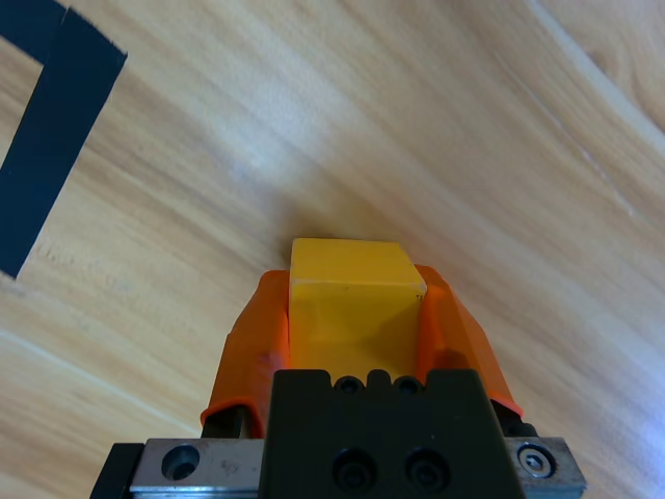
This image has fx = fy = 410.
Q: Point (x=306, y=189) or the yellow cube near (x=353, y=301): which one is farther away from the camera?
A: point (x=306, y=189)
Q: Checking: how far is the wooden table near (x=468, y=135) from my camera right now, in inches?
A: 5.3 inches
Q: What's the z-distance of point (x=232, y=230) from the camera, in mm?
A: 151 millimetres
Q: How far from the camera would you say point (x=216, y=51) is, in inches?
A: 4.9 inches
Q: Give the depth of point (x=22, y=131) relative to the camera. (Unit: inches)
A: 5.4 inches
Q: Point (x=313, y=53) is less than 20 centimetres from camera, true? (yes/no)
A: yes
